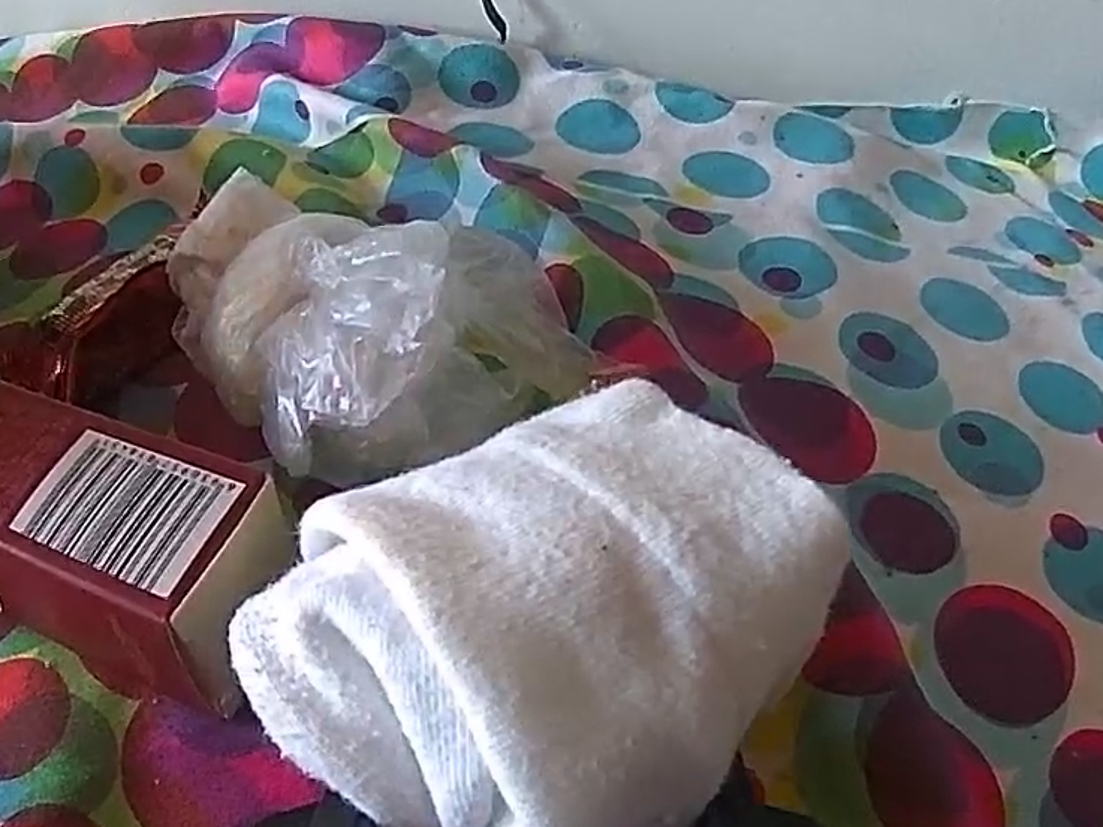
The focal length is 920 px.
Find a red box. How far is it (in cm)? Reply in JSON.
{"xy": [90, 534], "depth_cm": 11.9}
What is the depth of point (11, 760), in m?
0.12
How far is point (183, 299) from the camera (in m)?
0.16
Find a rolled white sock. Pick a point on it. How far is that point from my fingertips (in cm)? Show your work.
Where the fingertips would meet: at (551, 750), depth ≈ 12.9 cm
Rolled white sock: at (555, 639), depth ≈ 9.0 cm
Forward = object depth − fingertip depth = 9.0 − 12.9 = -3.9 cm
Right of the fingertips ≈ 0.0 cm
Down from the fingertips ≈ -2.3 cm
Total distance = √(forward² + right² + down²) = √((-3.9)² + 0.0² + (-2.3)²) = 4.5 cm
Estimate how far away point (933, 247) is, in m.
0.23
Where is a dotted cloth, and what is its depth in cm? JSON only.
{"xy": [1063, 622], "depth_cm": 14.9}
